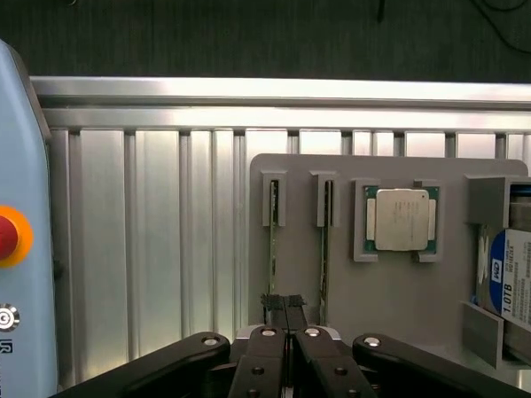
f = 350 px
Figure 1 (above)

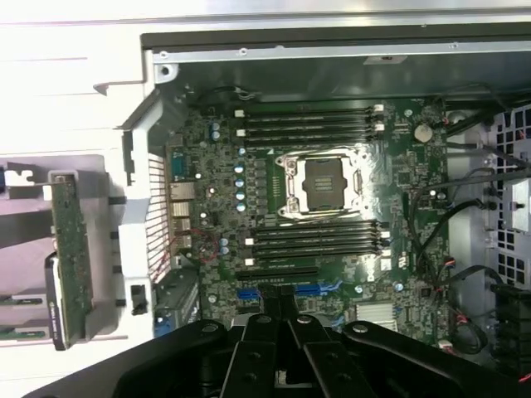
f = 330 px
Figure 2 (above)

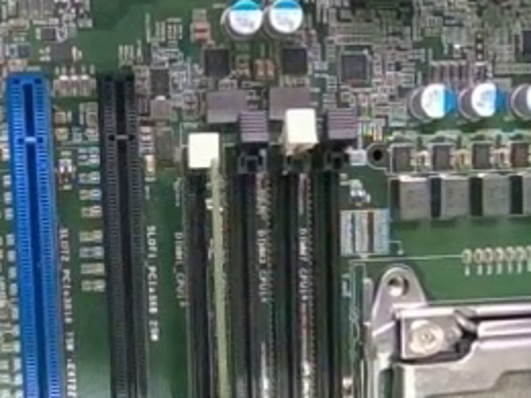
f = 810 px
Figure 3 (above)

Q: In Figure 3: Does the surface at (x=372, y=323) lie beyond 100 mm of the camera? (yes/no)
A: yes
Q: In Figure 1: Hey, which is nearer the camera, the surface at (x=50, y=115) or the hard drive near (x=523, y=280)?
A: the hard drive near (x=523, y=280)
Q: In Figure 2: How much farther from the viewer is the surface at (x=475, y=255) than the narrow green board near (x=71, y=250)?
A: 73 mm
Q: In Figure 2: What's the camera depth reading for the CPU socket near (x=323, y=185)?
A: 360 mm
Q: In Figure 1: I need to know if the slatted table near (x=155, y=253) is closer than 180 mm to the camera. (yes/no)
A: no
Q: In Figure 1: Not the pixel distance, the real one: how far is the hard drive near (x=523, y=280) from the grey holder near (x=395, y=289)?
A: 79 mm
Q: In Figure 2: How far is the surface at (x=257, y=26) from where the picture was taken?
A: 374 mm
